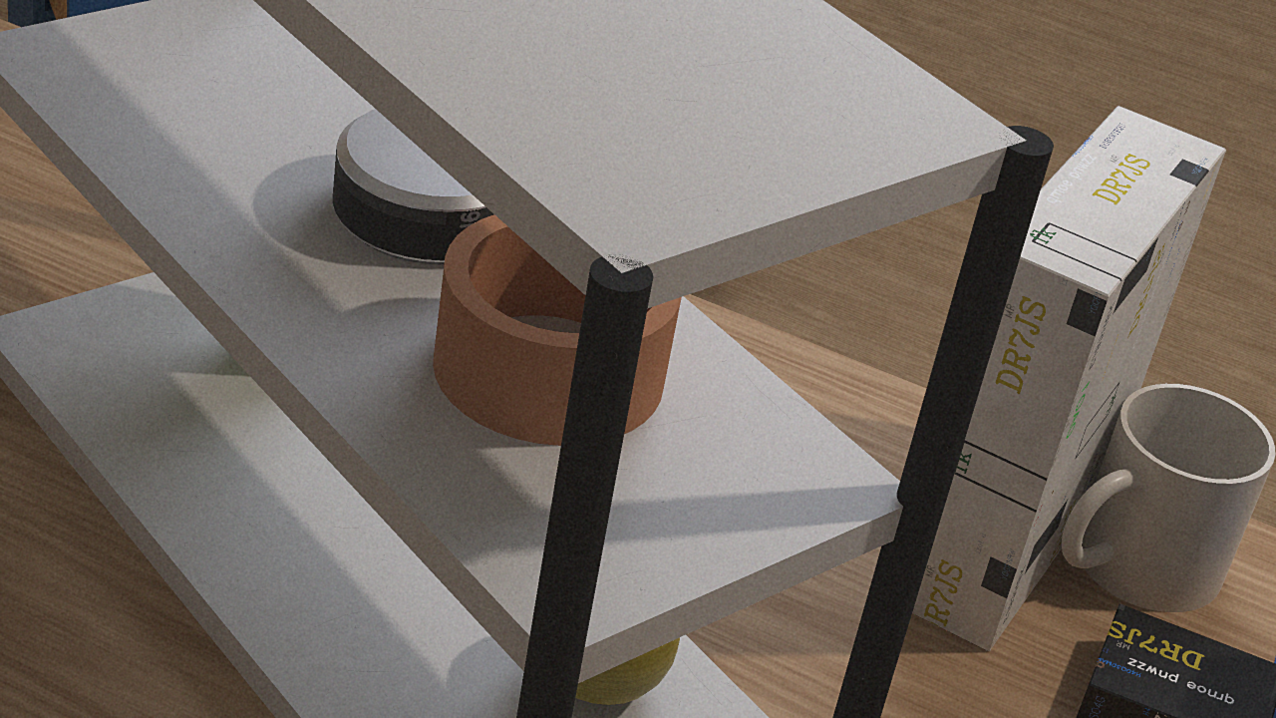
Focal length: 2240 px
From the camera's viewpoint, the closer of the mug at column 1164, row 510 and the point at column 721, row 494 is the point at column 721, row 494.
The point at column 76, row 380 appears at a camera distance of 1.124 metres.
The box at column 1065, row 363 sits 0.989 metres from the camera.
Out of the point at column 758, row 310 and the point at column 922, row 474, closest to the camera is the point at column 922, row 474.
